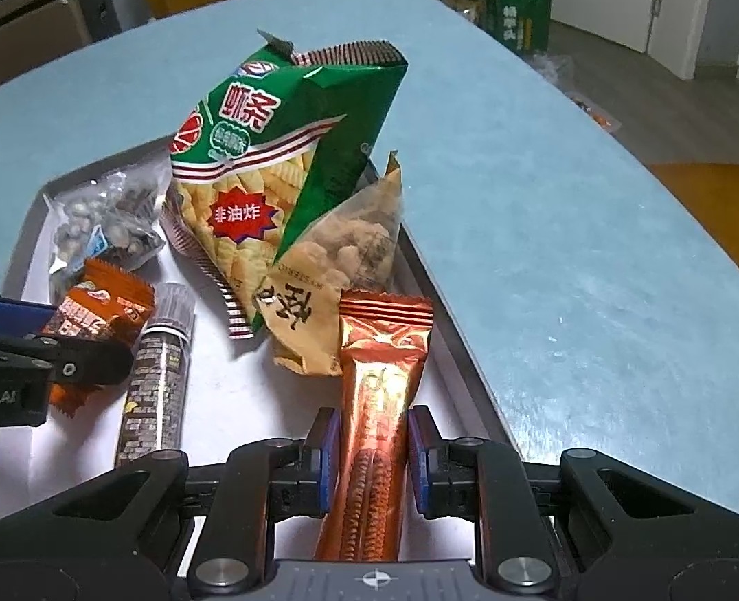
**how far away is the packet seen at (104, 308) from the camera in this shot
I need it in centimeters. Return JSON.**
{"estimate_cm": 21.1}

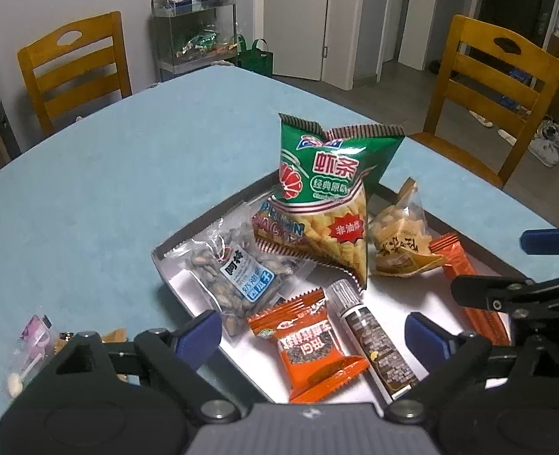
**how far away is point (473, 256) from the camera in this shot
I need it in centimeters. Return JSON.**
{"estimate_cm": 22.8}

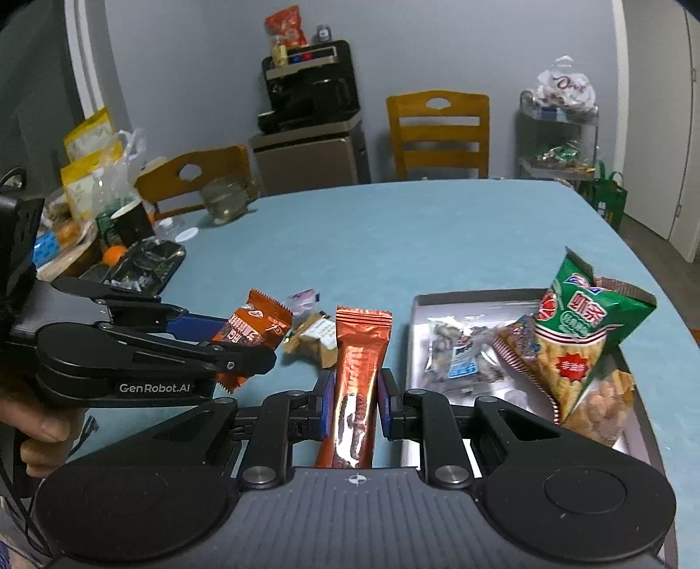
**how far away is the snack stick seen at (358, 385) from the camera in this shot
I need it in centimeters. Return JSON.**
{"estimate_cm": 13.6}

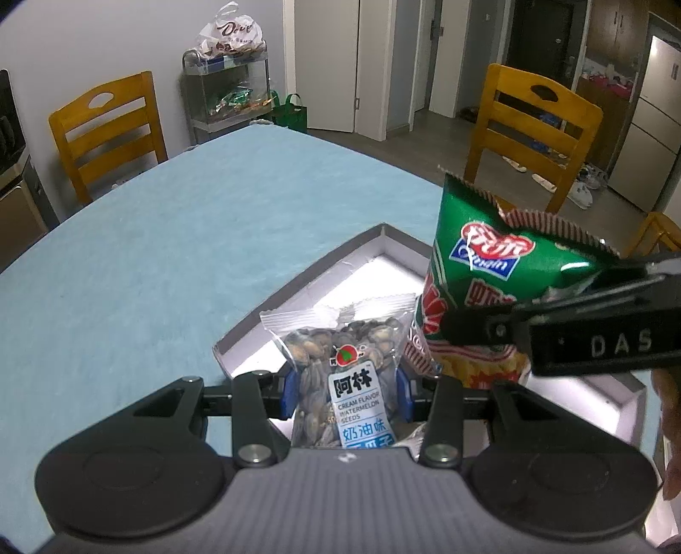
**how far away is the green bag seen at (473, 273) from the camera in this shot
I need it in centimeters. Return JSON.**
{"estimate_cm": 14.9}

